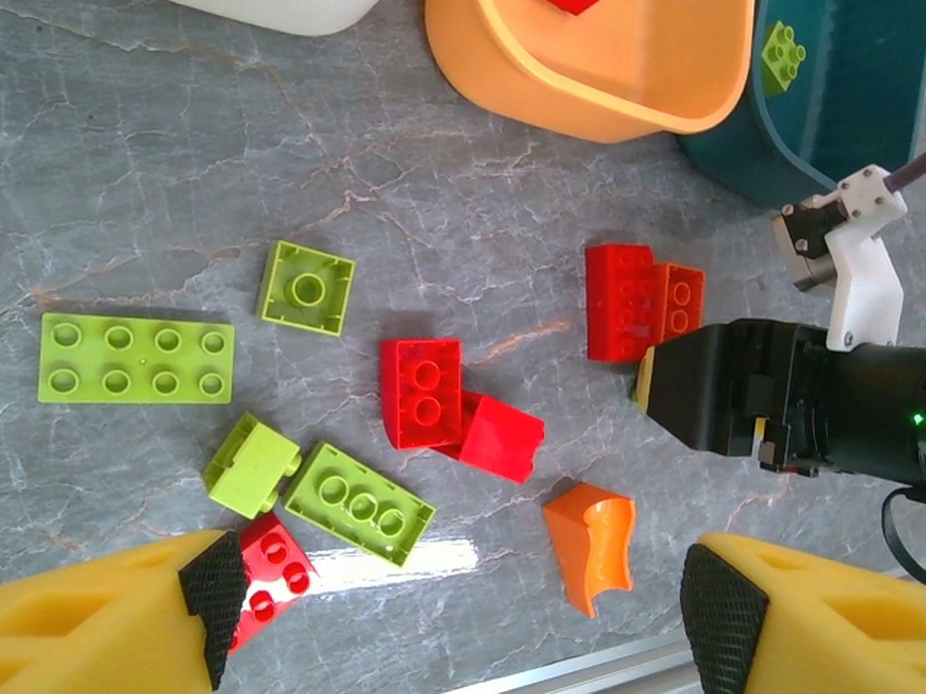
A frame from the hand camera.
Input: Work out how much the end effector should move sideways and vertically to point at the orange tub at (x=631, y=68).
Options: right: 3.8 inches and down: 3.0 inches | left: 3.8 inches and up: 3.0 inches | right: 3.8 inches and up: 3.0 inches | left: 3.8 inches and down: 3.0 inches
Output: right: 3.8 inches and up: 3.0 inches
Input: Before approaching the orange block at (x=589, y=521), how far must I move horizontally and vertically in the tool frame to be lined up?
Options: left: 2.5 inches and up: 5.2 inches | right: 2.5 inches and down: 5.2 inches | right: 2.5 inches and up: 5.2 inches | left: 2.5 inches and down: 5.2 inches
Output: right: 2.5 inches and down: 5.2 inches
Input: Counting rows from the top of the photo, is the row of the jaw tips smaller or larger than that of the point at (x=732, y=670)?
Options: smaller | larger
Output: smaller
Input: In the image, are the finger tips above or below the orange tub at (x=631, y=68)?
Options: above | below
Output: below
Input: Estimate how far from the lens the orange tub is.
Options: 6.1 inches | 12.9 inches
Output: 12.9 inches
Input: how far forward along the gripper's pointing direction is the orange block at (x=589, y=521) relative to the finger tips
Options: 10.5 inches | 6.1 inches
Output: 6.1 inches
